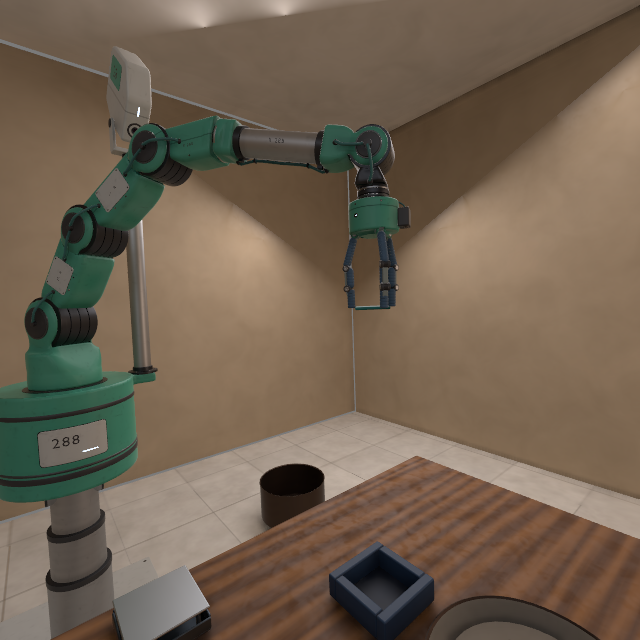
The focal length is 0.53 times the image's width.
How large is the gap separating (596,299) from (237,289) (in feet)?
8.998

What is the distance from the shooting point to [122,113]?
1.051 meters

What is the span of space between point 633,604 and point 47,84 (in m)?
3.564

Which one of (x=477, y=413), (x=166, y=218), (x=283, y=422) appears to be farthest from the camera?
(x=283, y=422)

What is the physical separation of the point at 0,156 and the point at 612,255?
3917mm

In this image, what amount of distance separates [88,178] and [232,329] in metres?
1.551

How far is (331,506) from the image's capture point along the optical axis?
89.6cm

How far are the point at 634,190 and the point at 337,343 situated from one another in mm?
2755

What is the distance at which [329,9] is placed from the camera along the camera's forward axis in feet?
6.677

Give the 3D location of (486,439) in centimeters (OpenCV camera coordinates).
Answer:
(140.2, 100.6, 296.9)

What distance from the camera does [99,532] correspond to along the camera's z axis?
3.406ft

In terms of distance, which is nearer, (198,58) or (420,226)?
(198,58)

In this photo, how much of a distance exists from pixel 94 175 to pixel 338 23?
6.318 feet

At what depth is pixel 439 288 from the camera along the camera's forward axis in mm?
3223

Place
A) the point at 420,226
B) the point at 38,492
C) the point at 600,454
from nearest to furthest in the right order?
the point at 38,492, the point at 600,454, the point at 420,226

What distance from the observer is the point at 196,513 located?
2.246 metres

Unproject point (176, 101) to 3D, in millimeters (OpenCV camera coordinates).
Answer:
(-1166, -1776, 2865)

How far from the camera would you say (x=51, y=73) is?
2.357 metres

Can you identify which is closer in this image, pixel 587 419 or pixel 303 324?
pixel 587 419

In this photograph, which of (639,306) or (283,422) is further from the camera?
(283,422)

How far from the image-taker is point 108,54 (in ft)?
7.649

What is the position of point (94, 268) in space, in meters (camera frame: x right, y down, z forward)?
(-0.591, -0.135, 0.923)

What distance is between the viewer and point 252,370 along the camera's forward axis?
10.982 feet
